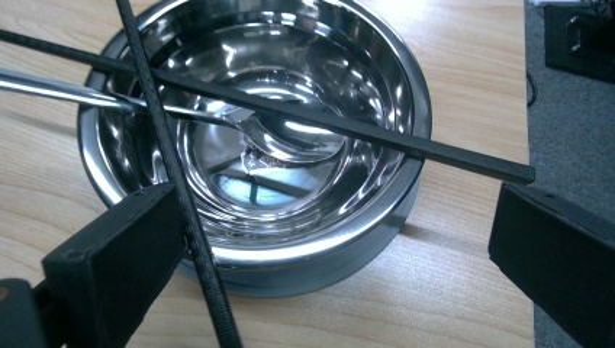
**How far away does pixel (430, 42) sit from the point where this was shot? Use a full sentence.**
Along the camera's viewing axis, pixel (430, 42) is 21.1 cm out.

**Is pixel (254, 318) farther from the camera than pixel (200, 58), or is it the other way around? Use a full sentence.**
Given pixel (254, 318) and pixel (200, 58), the farther one from the lens is pixel (200, 58).

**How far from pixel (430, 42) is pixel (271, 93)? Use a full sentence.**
A straight line from pixel (271, 93) to pixel (430, 42) would be 11.6 cm long.

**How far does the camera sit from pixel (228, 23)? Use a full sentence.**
The depth at pixel (228, 23) is 15.8 cm.

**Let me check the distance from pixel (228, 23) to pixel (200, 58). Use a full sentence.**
Taking depth into account, pixel (228, 23) and pixel (200, 58) are 2.2 cm apart.

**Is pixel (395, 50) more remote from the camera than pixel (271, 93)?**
No

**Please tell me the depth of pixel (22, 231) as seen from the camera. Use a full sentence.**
The z-distance from the camera to pixel (22, 231) is 14.8 cm.

